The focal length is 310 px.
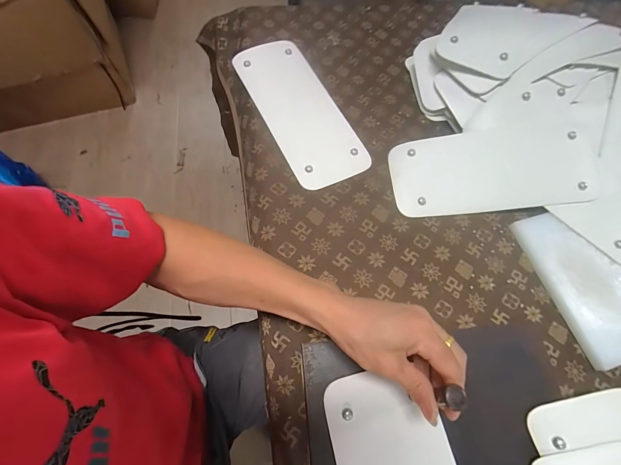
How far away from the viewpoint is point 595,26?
49.3 centimetres

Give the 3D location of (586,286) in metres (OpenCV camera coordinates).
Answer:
(0.363, 0.071, 0.408)

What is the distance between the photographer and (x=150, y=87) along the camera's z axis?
1.403m

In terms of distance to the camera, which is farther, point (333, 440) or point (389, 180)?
point (389, 180)

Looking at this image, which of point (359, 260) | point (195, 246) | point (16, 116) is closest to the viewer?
point (195, 246)

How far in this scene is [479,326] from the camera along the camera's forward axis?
0.392 meters

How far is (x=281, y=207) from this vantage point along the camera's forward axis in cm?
43.7

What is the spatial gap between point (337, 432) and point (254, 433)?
0.757 m

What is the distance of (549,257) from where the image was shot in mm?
427

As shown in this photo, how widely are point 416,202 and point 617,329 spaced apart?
11.21 inches

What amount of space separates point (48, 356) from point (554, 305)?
1.724ft

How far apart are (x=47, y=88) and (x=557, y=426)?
1637 mm

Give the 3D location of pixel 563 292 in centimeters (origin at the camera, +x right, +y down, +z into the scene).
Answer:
(33.3, 7.9, 41.0)

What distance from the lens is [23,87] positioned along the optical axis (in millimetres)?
1102

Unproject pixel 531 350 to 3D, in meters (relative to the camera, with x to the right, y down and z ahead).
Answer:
(0.272, 0.145, 0.383)

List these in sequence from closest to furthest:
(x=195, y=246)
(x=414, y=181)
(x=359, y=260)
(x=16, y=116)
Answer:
(x=195, y=246), (x=359, y=260), (x=414, y=181), (x=16, y=116)

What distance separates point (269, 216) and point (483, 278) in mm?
299

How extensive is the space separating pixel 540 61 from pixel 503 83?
6.7 centimetres

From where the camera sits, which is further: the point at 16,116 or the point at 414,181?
the point at 16,116

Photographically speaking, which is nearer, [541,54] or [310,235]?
[310,235]

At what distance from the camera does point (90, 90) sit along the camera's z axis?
3.926ft

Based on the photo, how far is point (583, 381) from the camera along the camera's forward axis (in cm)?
37.0

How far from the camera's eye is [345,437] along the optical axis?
1.052ft
